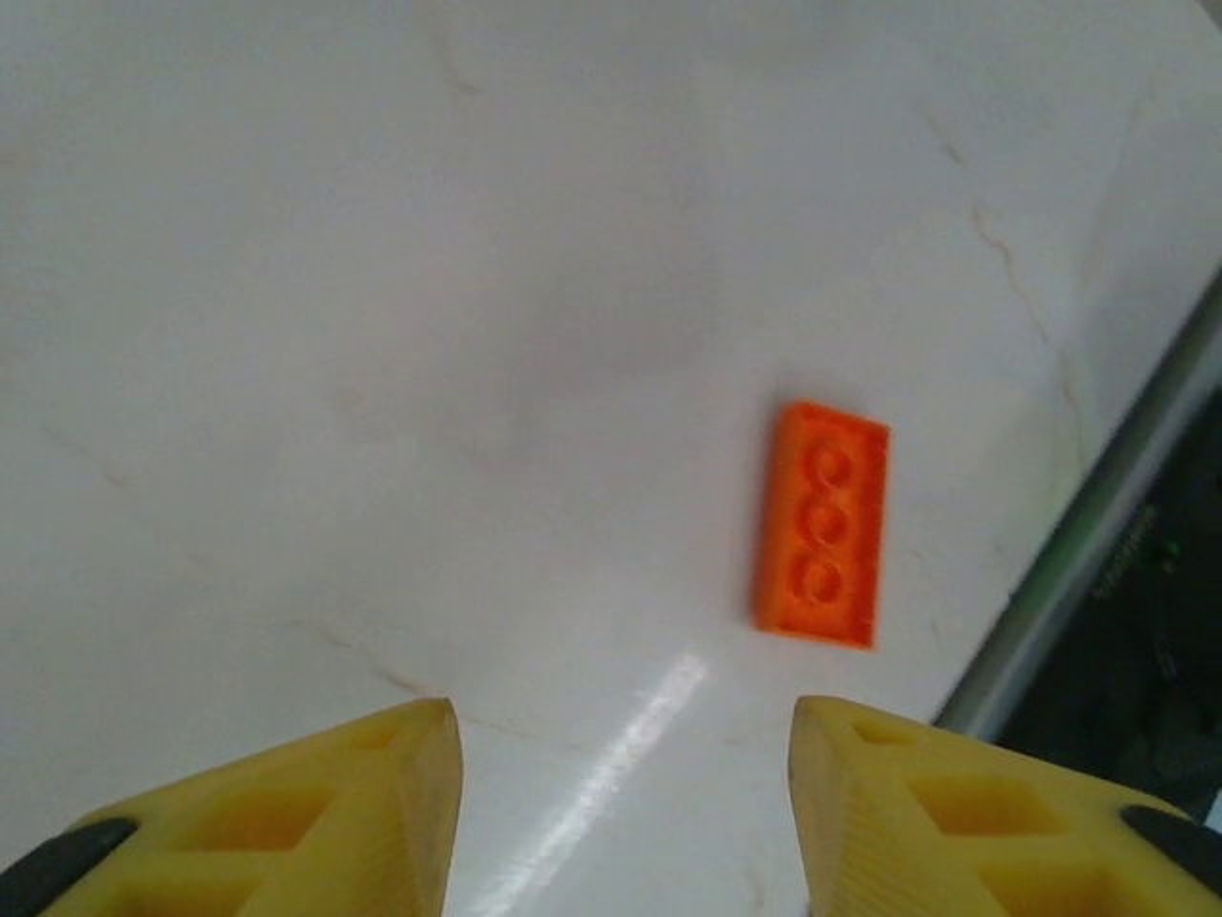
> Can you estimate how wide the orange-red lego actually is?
~32mm
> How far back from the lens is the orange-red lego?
~201mm
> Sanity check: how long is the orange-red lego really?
~62mm
